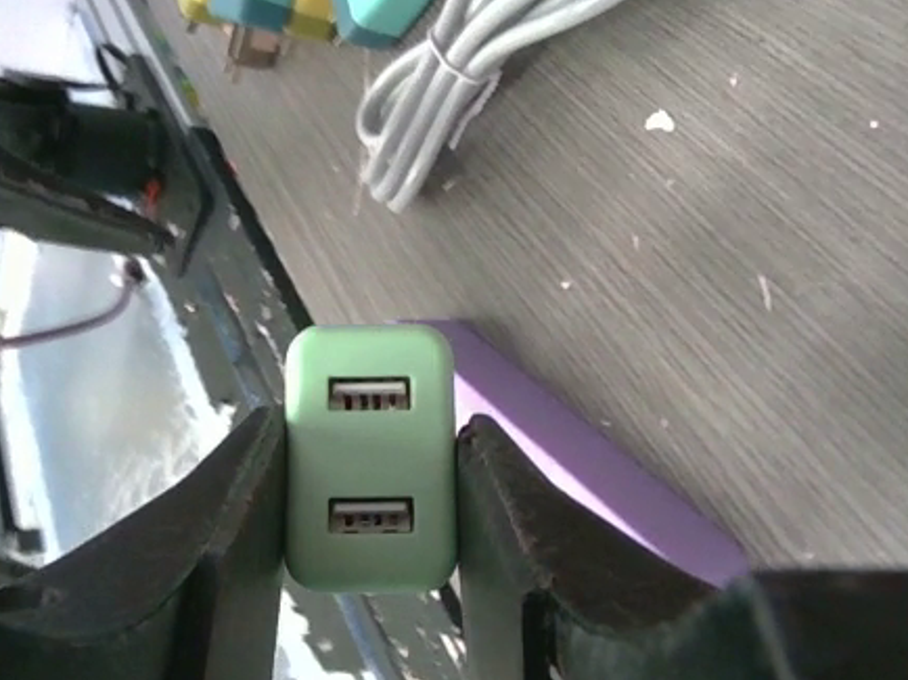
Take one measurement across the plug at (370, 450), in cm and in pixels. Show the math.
Physical size: about 3.9 cm
Endpoints: (370, 327), (370, 591)
Apparent size = 591 - 327 = 264 px
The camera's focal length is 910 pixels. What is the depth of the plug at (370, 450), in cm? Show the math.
Distance from the camera = focal length * physical size / apparent size = 910 * 3.9 / 264 = 13.4 cm
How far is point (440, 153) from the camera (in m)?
0.371
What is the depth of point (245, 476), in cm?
11.2
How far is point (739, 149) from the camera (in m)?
0.255
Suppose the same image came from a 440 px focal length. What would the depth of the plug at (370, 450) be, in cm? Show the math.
Distance from the camera = focal length * physical size / apparent size = 440 * 3.9 / 264 = 6.5 cm
